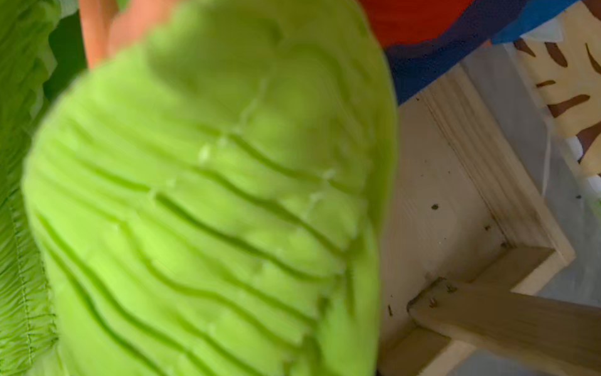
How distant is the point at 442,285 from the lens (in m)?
0.430

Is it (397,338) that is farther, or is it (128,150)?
(397,338)

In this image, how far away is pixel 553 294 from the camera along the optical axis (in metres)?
0.493

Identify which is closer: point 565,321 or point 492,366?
point 565,321

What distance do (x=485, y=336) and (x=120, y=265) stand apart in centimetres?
33.7

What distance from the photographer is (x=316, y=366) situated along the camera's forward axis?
0.065 m

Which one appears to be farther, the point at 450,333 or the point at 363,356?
the point at 450,333

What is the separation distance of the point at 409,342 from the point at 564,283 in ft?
0.633

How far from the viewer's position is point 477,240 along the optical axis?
18.12 inches

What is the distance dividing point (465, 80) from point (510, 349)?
22.1cm

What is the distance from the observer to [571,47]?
0.496m

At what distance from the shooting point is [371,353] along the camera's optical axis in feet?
0.231

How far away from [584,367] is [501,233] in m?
0.202

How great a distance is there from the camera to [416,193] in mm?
440

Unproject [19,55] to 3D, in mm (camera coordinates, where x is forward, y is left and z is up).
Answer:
(115, 89, 39)

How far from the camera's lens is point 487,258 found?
46.2cm

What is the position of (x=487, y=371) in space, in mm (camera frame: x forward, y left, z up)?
(456, -164, -153)
